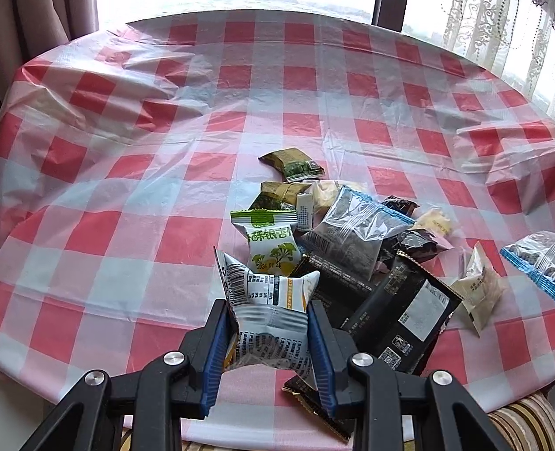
the white barcoded packet seen at (269, 321) depth value ... 9.9cm
the point at (224, 156) depth value ... 33.0cm
the point at (66, 302) depth value ... 18.7cm
the point at (360, 69) depth value ... 42.7cm
the point at (330, 111) depth value ... 40.3cm
the point at (43, 137) depth value ... 24.4cm
